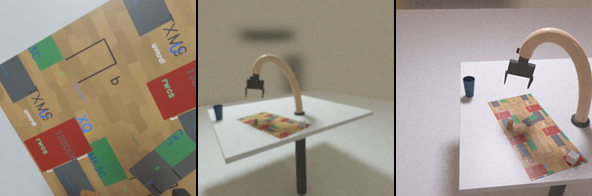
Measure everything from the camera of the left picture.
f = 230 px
Prompt: For point <65, 158> and point <115, 35>, whose distance to the camera is larger?
Response: Point <65, 158>

Prompt: Tell me if the card @ <168, 163> is nearer to the camera than 20 inches. Answer yes or no.
Response: Yes

Prompt: what is distance between the card @ <168, 163> and point <53, 73>
Response: Approximately 7.3 inches

Prompt: the depth at point <53, 85>?
Response: Approximately 11.5 inches

